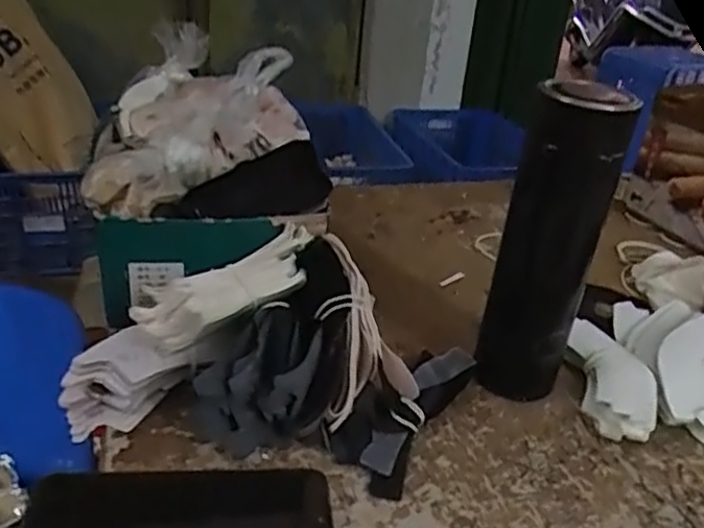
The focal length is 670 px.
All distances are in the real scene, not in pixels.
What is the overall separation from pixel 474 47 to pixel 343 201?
224.2cm

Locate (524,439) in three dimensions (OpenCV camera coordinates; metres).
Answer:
(0.120, 0.123, 0.470)

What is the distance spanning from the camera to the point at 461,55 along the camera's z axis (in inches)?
110.11

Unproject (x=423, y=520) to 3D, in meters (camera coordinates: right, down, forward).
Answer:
(0.043, 0.152, 0.400)

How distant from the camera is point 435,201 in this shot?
83.7 cm

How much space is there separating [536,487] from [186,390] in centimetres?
24.3

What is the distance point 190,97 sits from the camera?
23.68 inches

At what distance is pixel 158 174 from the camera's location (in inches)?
20.72

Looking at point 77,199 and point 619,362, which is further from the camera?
point 77,199

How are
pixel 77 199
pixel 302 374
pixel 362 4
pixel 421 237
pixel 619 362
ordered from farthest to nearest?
pixel 362 4 > pixel 77 199 > pixel 421 237 > pixel 619 362 > pixel 302 374

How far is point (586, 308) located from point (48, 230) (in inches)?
62.08

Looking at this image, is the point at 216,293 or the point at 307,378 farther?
the point at 216,293

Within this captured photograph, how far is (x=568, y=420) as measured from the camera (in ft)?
1.621

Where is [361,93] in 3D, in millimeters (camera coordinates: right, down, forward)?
(41, -712, 2808)

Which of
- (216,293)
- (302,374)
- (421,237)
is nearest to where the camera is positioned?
(302,374)

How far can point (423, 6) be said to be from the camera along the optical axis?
2688 mm

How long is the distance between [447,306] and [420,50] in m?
2.343

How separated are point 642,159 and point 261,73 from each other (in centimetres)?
46.6

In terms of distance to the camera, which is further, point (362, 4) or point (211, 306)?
point (362, 4)

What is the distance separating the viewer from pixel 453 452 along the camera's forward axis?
45.2cm

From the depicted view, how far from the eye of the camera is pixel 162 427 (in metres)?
0.450

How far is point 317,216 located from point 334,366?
0.464 feet

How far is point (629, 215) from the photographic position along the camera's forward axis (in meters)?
0.813
